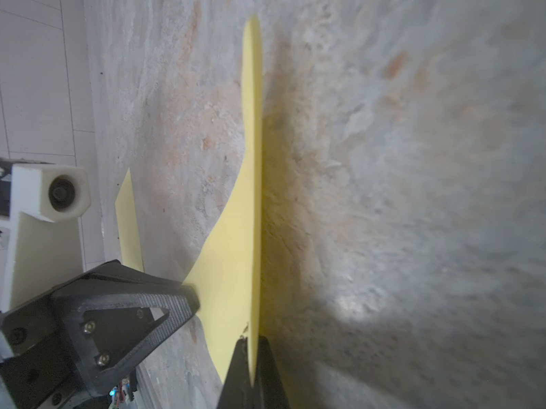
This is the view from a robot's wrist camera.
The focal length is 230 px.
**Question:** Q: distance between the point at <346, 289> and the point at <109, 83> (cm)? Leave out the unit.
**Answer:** 43.4

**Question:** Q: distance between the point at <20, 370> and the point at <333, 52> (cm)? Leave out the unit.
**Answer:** 19.8

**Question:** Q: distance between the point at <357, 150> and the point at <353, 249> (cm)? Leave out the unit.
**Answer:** 2.6

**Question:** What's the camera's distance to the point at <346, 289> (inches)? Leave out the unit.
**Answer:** 2.7

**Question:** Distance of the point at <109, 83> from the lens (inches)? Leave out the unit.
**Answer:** 13.4

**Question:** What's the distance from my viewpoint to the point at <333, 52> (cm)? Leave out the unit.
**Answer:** 7.0

